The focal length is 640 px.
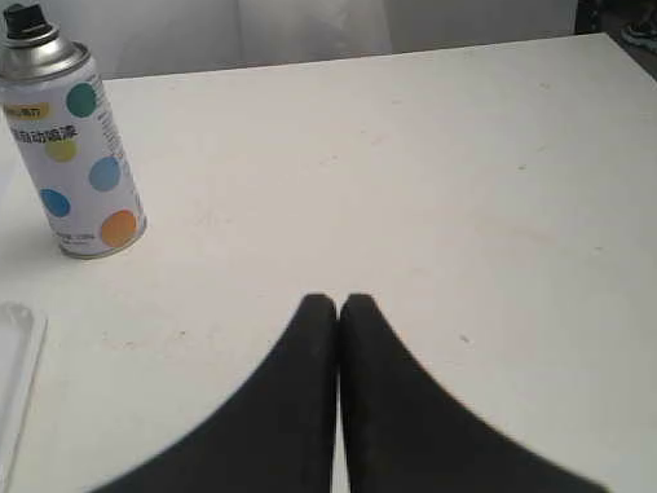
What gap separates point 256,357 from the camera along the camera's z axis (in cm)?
36.8

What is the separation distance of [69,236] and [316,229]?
0.167 metres

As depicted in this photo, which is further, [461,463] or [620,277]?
[620,277]

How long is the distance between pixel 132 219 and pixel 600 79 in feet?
1.496

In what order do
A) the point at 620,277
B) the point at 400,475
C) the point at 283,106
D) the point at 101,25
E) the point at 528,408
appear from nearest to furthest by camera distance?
the point at 400,475, the point at 528,408, the point at 620,277, the point at 283,106, the point at 101,25

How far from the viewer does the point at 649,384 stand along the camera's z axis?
33.7 cm

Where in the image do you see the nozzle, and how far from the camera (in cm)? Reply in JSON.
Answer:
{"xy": [23, 18], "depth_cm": 36.2}

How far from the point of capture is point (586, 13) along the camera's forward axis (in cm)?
82.7

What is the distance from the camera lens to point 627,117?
551 mm

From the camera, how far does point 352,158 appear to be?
0.533 m

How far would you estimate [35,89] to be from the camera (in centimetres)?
36.3

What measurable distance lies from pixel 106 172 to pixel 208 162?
0.444ft

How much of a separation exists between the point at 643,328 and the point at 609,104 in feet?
0.923

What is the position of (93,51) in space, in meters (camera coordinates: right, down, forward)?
(-0.311, -0.259, 0.832)

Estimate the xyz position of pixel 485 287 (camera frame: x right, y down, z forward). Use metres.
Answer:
(0.097, 0.025, 0.399)

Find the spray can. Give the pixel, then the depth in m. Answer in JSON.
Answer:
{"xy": [71, 162], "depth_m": 0.397}

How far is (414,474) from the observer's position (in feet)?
0.223

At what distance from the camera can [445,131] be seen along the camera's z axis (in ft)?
1.831

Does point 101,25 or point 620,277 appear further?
point 101,25
